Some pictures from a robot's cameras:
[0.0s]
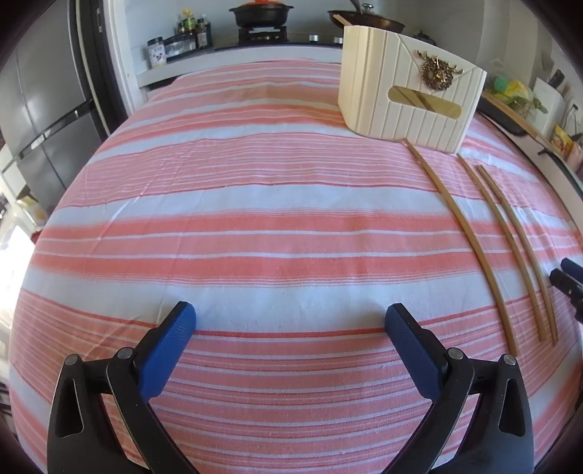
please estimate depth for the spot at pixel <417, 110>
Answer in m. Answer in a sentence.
The spot at pixel <417, 110> sits 0.179 meters from the camera.
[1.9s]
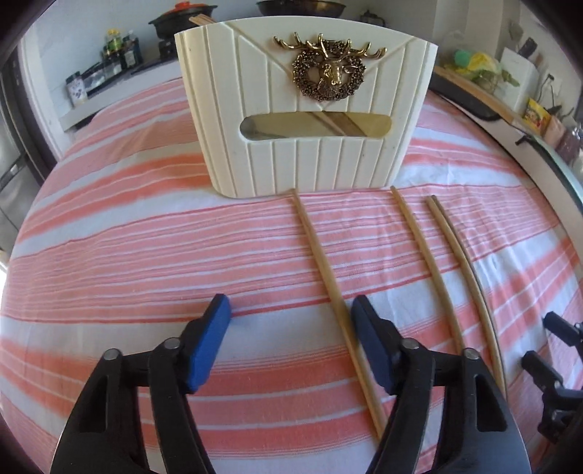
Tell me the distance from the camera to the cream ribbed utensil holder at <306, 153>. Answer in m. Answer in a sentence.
The z-distance from the camera to the cream ribbed utensil holder at <306, 153> is 0.137 meters.
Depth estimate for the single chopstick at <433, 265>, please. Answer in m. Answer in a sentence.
The photo places the single chopstick at <433, 265> at a depth of 0.129 meters.
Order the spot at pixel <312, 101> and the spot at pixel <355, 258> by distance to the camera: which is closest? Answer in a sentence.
Weighing the spot at pixel <312, 101> against the spot at pixel <355, 258> for camera distance, the nearer is the spot at pixel <312, 101>.
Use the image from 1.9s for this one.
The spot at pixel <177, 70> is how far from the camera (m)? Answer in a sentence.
The scene depth at the spot at pixel <177, 70> is 0.383 meters.
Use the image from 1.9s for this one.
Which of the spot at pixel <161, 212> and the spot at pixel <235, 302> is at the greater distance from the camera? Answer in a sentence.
Seen from the camera, of the spot at pixel <161, 212> and the spot at pixel <235, 302> the further one is the spot at pixel <161, 212>.
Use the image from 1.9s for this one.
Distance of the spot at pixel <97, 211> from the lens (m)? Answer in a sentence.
The estimated depth of the spot at pixel <97, 211> from the camera is 0.159 meters.
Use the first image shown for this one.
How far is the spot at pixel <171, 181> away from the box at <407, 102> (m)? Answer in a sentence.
A straight line from the spot at pixel <171, 181> to the box at <407, 102> would be 0.242 meters long.
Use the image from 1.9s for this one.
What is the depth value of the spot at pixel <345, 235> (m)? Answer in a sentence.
The estimated depth of the spot at pixel <345, 235> from the camera is 0.145 meters.
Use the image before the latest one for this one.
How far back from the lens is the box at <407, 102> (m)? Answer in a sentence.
Measured from the camera, the box at <407, 102> is 0.176 meters away.
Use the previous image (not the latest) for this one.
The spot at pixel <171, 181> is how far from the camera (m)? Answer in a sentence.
Seen from the camera, the spot at pixel <171, 181> lies at a depth of 0.171 meters.
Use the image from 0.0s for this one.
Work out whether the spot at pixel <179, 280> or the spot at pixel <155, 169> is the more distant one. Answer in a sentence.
Between the spot at pixel <179, 280> and the spot at pixel <155, 169>, the one lying at greater depth is the spot at pixel <155, 169>.
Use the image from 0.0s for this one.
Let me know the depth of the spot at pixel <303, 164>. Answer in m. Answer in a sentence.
The estimated depth of the spot at pixel <303, 164> from the camera is 0.180 meters.
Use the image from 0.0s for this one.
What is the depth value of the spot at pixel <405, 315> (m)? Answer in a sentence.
The estimated depth of the spot at pixel <405, 315> from the camera is 0.088 meters.
